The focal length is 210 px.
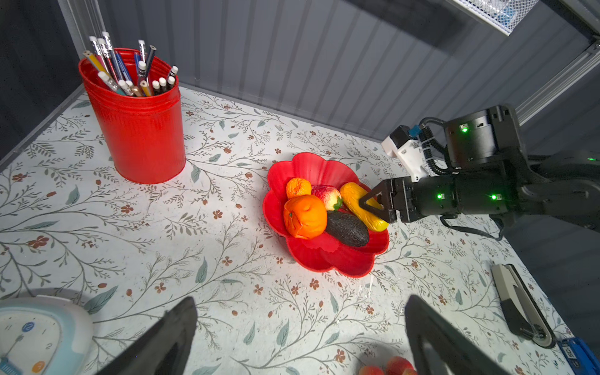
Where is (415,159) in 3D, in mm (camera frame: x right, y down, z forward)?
(192, -43, 349)

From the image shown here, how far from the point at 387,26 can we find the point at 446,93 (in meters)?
0.293

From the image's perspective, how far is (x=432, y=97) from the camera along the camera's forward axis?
649mm

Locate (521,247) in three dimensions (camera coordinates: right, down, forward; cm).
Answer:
(69.2, 17.5, 65.7)

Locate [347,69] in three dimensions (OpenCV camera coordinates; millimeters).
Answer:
(127, -300, 570)

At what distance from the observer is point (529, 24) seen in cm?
51.9

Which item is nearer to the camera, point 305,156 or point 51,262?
point 51,262

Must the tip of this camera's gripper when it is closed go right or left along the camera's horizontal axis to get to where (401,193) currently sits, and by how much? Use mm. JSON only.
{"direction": "right", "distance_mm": 159}

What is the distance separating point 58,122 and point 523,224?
3.851 ft

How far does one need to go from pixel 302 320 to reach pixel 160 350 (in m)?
0.280

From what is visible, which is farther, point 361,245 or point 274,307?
point 361,245

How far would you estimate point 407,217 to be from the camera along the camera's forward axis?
32.2 cm

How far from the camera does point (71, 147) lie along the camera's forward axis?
0.341 m

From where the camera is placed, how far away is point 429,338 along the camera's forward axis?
77 mm

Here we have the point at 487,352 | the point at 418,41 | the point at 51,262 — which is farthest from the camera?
the point at 418,41

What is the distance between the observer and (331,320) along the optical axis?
1.070ft

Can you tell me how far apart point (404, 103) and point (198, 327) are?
72.7 centimetres

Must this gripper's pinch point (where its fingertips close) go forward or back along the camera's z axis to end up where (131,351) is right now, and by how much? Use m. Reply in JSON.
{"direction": "back", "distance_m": 0.030}

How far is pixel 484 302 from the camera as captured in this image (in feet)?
1.500

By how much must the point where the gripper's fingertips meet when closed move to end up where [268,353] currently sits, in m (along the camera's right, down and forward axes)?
(-0.041, 0.152, 0.181)

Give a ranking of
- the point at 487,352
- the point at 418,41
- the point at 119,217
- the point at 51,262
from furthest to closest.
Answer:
the point at 418,41 > the point at 487,352 > the point at 119,217 > the point at 51,262

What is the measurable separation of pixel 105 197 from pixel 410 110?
2.568 ft

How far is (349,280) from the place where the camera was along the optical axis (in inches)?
14.86

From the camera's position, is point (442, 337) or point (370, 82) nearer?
point (442, 337)

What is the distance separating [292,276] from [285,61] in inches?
19.14

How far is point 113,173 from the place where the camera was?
34.0cm

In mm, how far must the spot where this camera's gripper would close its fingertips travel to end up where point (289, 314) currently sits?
250
